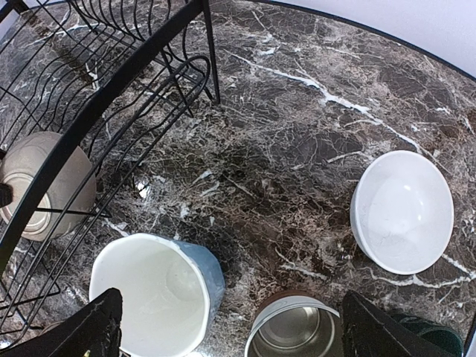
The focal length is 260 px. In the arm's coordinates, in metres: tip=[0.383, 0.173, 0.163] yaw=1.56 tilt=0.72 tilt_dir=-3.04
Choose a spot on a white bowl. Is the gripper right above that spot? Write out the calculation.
White bowl: pixel (402, 215)
Spot straight below the gripper: (247, 272)
Gap right in the picture ≈ 0.166 m
Gap up in the picture ≈ 0.047 m
Picture right, in the arm's axes = (cos(yaw), sin(yaw)) = (cos(1.56), sin(1.56)) = (0.011, 1.000)
Picture up, in the arm's axes = (-sin(yaw), cos(yaw)) = (-1.000, 0.011)
Move = gap right × picture right + gap up × picture up = 0.166 × (0.011, 1.000) + 0.047 × (-1.000, 0.011) = (-0.045, 0.167) m
New position = tip + move = (0.383, 0.173) + (-0.045, 0.167) = (0.338, 0.340) m
Distance to move = √((-0.045)² + 0.167²) = 0.173 m
Lined up (within 0.02 m)? 0.173 ≥ 0.02, so no
